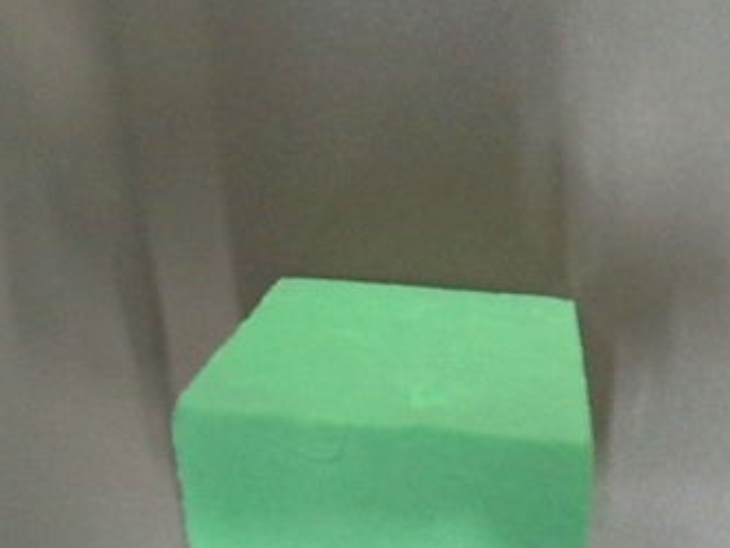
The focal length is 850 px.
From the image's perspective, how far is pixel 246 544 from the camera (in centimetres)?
12.6

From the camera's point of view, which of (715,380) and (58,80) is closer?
(715,380)

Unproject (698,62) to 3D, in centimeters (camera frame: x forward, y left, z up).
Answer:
(14.6, -5.8, 3.6)

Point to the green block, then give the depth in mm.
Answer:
(389, 538), 120 mm

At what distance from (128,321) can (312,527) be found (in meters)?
0.094

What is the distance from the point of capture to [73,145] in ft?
0.629

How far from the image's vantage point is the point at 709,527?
0.545 ft

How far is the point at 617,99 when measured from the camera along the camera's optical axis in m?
0.152

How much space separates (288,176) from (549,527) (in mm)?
93

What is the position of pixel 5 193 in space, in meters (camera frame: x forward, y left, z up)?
(0.201, 0.081, 0.018)

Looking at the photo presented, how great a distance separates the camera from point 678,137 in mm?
150

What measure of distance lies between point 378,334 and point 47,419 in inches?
4.28

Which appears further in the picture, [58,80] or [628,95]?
[58,80]

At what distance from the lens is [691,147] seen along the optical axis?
0.149m

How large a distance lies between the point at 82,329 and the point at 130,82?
6.0 cm

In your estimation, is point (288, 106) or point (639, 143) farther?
point (288, 106)

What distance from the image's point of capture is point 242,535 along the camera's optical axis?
0.412ft

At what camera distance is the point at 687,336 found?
6.22 inches
